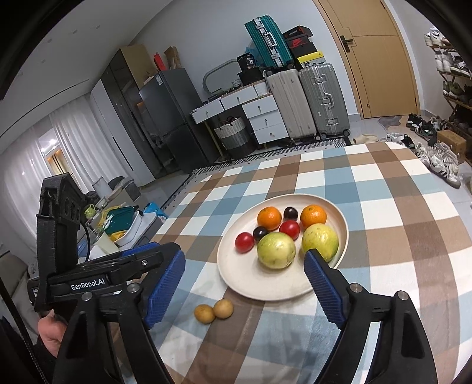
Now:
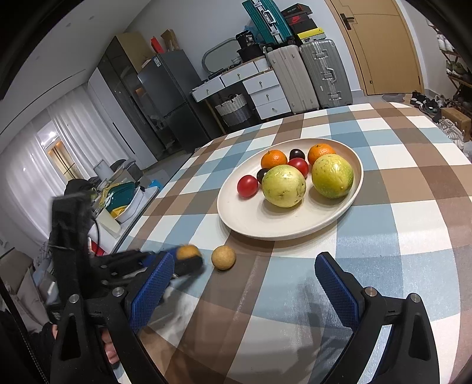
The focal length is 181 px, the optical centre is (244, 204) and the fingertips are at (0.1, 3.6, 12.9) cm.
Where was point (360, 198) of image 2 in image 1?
[343, 262]
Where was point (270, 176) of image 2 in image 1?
[264, 245]
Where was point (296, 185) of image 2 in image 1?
[286, 255]
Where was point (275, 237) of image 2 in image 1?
[265, 298]
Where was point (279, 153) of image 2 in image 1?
[274, 211]
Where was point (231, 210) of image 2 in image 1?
[229, 265]
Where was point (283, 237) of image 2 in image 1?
[272, 298]
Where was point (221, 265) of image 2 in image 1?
[221, 315]
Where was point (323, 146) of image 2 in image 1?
[315, 209]
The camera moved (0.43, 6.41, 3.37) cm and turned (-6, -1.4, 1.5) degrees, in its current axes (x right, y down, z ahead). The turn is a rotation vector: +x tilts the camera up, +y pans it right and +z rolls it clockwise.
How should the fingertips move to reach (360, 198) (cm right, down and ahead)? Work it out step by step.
Match in image 1: (343, 262)
Lens distortion: too large to triangulate
Depth ≈ 20.1 cm
Right of the camera ≈ 15.1 cm
Down from the camera ≈ -0.7 cm
From the fingertips = (right, down, depth) - fingertips = (15.1, -0.7, 20.1) - (0.1, 3.6, 12.9) = (15.0, -4.3, 7.2) cm
Between the fingers? no
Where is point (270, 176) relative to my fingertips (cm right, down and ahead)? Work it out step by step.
Match in image 1: (264, 245)
Lens distortion: small
Corrected for the turn = (264, 245) rotated by (6, 1.4, -1.5) degrees = (269, 225)
Shift in y = 225 - 176 = 49 px
Pixels from centre = 225 - 204 = 21 px
Depth = (focal length × move down - pixels from centre × move ahead) / shift = (181 × 6.41 - 21 × 3.37) / 49 = (1160.21 - 70.77) / 49 = 1089.44 / 49 = 22.2 cm
Right of the camera = (x - centre x) × depth / focal length = (270 - 244) × 22.2 / 181 = 3.2 cm
Down from the camera = (y - centre y) × depth / focal length = (176 - 204) × 22.2 / 181 = -3.4 cm
From the fingertips = (right, down, depth) - fingertips = (3.2, -3.4, 22.2) - (0.1, 3.6, 12.9) = (3.1, -7.0, 9.3) cm
Between the fingers? no
